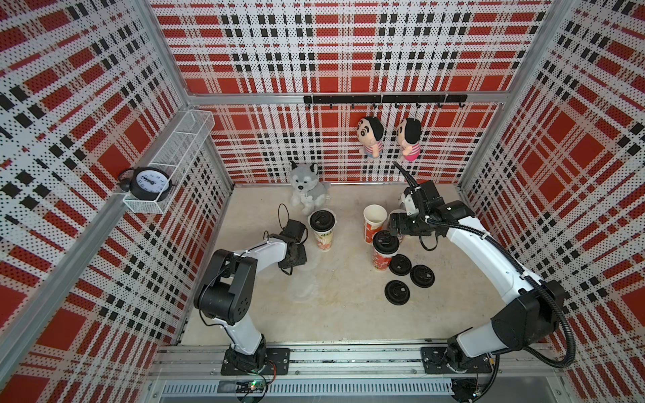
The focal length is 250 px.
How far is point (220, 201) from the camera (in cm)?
121.2
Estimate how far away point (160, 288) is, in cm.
78.6
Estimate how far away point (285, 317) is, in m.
0.836
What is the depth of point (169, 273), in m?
0.831
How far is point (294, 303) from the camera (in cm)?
86.3
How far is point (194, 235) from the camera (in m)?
0.984
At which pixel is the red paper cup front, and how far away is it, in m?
(381, 263), 0.875 m
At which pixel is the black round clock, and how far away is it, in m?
(148, 184), 0.653 m
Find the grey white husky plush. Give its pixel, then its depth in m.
(308, 191), 1.040 m
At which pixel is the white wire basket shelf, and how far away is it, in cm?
(155, 189), 65.2 cm
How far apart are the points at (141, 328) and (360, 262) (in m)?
0.724
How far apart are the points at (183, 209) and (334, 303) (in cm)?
65.1
